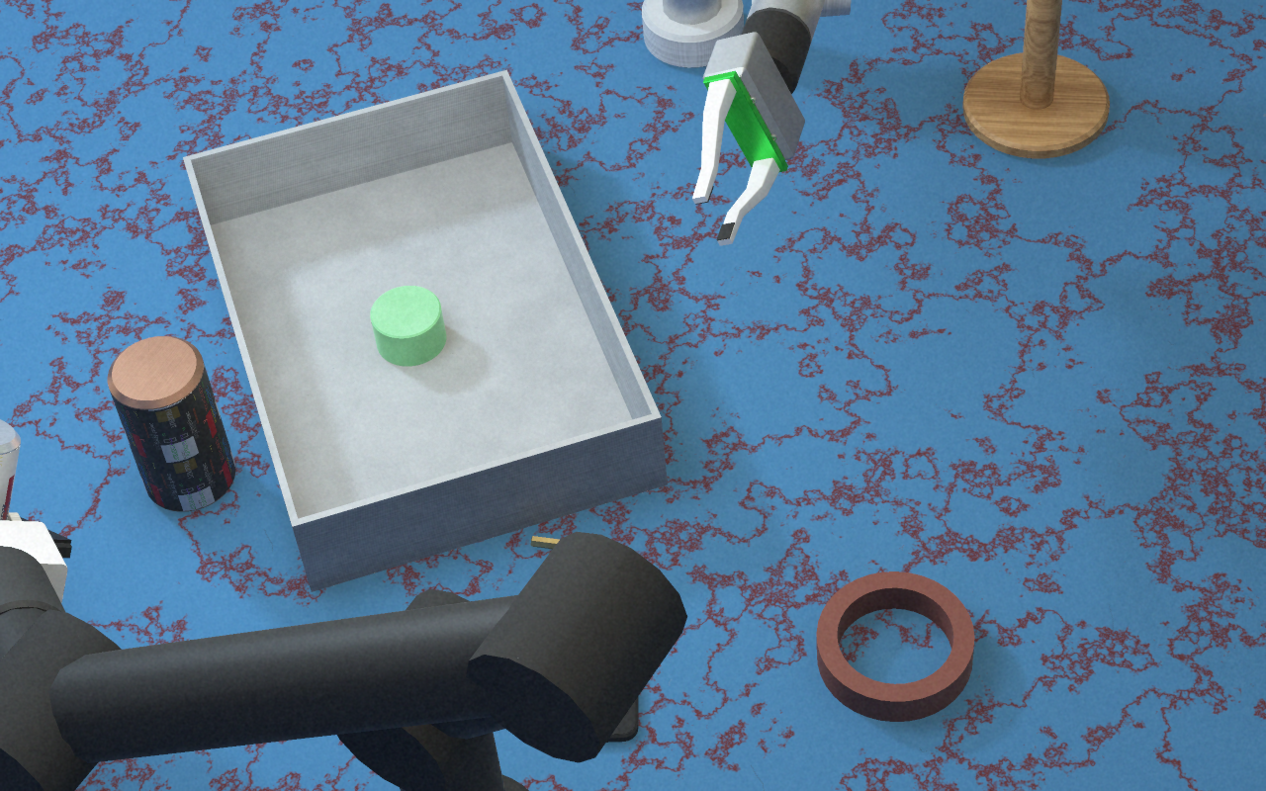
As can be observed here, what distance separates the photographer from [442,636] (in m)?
1.21

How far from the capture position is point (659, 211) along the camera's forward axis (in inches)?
73.14

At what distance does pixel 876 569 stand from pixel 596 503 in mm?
202

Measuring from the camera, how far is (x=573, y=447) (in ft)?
5.31

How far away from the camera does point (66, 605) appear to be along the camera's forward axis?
1.65 m

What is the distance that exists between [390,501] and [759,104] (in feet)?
1.20

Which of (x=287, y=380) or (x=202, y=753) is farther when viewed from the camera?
(x=287, y=380)

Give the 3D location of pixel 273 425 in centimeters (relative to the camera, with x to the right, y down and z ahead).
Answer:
(-26.3, 2.2, 173.8)

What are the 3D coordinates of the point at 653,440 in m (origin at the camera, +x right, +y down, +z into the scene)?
(0.014, 0.031, 1.640)

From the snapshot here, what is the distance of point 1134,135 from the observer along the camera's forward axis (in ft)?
6.16

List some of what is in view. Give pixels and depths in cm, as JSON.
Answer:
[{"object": "cylinder", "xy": [408, 325], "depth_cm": 174.7}]

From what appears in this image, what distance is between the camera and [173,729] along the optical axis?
1273 millimetres

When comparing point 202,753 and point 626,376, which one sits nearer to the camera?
point 202,753

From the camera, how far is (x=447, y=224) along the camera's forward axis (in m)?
1.86

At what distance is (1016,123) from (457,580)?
59.3cm

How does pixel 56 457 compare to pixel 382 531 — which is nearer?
pixel 382 531

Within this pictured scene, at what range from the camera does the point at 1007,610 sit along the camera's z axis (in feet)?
5.23

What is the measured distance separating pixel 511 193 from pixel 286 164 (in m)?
0.18
